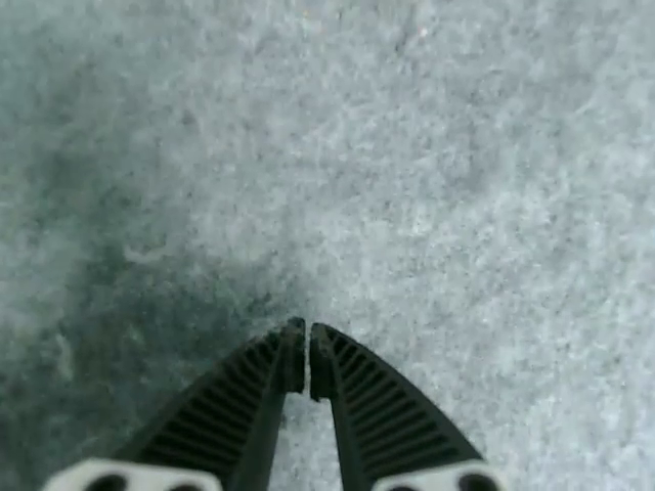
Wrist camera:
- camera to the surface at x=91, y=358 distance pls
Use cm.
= 13.3
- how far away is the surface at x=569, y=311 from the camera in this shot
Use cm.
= 13.6
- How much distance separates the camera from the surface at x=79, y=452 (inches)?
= 5.1
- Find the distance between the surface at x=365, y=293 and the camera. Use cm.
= 13.6
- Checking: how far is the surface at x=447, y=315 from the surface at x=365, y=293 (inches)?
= 1.0
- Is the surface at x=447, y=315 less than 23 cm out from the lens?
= yes
